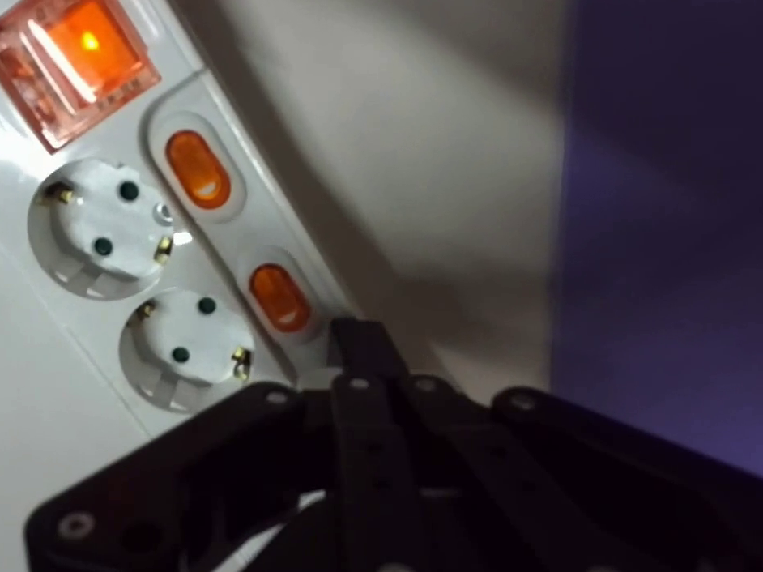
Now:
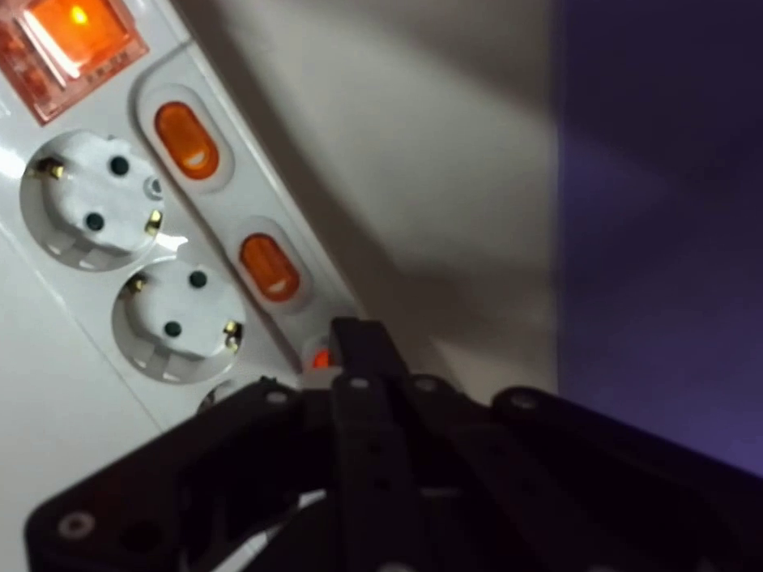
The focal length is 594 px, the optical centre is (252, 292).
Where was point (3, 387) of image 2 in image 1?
[0, 418]
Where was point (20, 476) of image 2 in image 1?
[14, 507]
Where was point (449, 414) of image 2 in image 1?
on the gripper
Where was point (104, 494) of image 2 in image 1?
on the gripper
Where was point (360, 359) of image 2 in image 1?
on the gripper
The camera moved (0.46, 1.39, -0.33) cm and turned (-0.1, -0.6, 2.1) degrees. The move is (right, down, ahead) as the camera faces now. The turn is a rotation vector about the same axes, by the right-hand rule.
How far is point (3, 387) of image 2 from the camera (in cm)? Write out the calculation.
In image 1: (0, 418)
Lens distortion: small
Corrected for the turn = (0, 418) rotated by (0.1, 0.6, -2.1) degrees = (12, 425)
Shift in y = 425 − 387 = 38 px
Pixels from centre = 425 − 292 = 133 px
Depth = (focal length × move down − pixels from centre × move ahead) ÷ shift = (594 × 1.39 − 133 × (-0.33)) ÷ 38 = (825.66 − (-43.89)) ÷ 38 = 869.55 ÷ 38 = 22.9 cm
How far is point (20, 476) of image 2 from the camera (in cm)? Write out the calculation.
In image 1: (14, 507)
Lens distortion: small
Corrected for the turn = (14, 507) rotated by (0.1, 0.6, -2.1) degrees = (29, 513)
Shift in y = 513 − 476 = 37 px
Pixels from centre = 513 − 292 = 221 px
Depth = (focal length × move down − pixels from centre × move ahead) ÷ shift = (594 × 1.39 − 221 × (-0.33)) ÷ 37 = (825.66 − (-72.93)) ÷ 37 = 898.59 ÷ 37 = 24.3 cm
